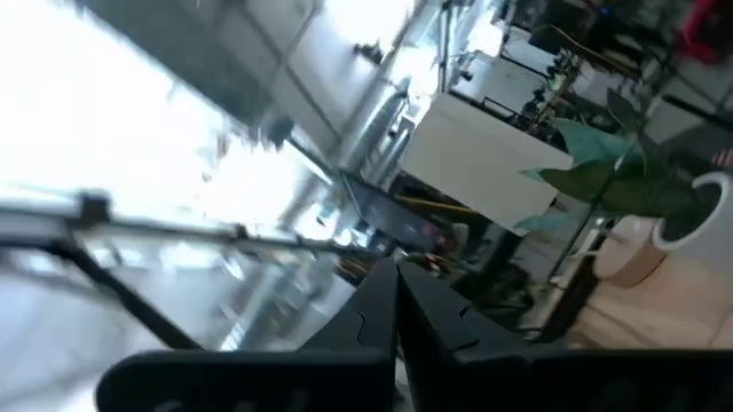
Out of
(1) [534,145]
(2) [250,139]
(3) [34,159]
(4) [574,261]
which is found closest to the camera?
(1) [534,145]

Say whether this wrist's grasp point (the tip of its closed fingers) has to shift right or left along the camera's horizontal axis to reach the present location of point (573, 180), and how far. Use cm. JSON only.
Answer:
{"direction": "right", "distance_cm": 20.3}

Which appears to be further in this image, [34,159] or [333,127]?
[333,127]

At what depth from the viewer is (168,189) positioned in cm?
281.4

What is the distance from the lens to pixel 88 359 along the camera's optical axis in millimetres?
2596

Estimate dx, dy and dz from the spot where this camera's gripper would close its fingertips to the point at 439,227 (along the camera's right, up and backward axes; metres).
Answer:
(0.226, -0.041, -1.069)

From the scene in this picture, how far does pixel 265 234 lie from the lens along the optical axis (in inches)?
144.16

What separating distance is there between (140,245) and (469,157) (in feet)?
9.658

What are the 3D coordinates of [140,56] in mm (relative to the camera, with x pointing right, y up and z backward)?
(-1378, 934, -2273)

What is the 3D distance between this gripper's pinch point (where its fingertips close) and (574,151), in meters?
0.460

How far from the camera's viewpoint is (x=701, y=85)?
301.4 cm

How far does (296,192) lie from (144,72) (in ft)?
5.788

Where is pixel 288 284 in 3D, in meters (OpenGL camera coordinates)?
(-0.806, -0.805, -3.945)

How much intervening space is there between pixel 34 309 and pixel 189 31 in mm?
2013

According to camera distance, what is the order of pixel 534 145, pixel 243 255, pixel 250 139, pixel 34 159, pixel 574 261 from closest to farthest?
pixel 534 145
pixel 574 261
pixel 34 159
pixel 250 139
pixel 243 255

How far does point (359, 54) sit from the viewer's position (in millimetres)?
3647

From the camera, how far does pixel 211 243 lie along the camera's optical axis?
3.263 metres

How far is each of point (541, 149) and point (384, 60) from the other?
12.097ft

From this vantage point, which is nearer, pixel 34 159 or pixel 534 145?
pixel 534 145

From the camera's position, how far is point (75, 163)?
7.417 feet

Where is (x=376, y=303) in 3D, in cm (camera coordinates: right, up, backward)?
(0.2, -1.9, -7.6)

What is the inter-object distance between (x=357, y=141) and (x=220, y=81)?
171.3 centimetres

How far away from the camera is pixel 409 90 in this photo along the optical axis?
162.00 inches

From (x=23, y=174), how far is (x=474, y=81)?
3830 millimetres

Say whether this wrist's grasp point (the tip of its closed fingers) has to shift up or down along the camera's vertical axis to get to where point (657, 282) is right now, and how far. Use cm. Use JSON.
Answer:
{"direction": "down", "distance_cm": 8.6}

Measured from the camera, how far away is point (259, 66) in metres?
2.917

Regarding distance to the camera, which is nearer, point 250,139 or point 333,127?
point 250,139
